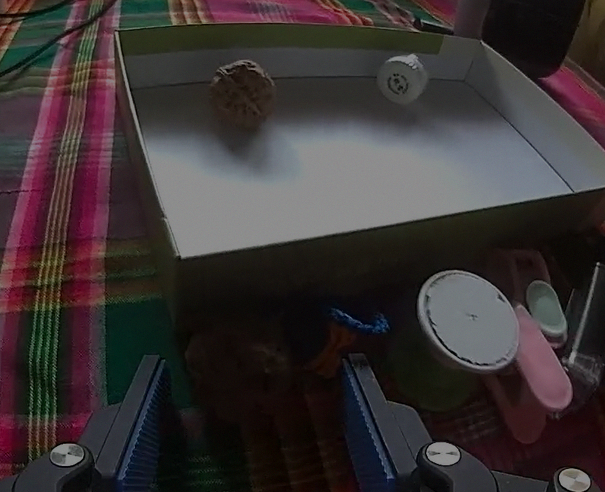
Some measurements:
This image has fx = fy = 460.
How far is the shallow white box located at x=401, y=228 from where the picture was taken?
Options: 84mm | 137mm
137mm

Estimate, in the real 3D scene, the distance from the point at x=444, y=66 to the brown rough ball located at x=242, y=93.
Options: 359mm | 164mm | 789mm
164mm

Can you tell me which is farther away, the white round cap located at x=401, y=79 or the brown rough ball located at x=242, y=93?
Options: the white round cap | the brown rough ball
the white round cap

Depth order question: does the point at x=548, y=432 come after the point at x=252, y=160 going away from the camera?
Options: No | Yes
No

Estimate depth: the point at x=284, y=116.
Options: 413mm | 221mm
221mm

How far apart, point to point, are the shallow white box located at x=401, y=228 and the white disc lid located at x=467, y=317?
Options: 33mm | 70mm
33mm

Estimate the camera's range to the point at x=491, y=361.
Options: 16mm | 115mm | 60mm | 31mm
115mm

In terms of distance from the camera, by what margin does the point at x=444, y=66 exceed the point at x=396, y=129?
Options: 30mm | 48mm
48mm

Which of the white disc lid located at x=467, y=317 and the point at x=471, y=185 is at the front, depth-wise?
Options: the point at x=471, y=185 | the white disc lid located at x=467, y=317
the white disc lid located at x=467, y=317

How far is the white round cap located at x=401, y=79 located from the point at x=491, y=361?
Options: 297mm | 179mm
179mm

